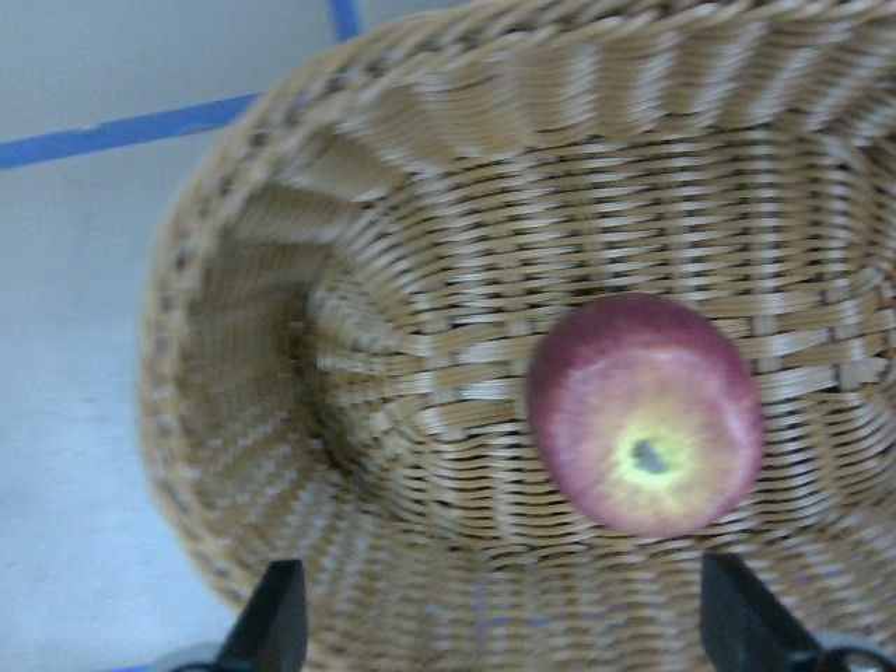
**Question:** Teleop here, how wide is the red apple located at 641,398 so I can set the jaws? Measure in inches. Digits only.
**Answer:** 2.6

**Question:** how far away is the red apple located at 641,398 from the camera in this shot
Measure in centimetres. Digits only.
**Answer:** 19.0

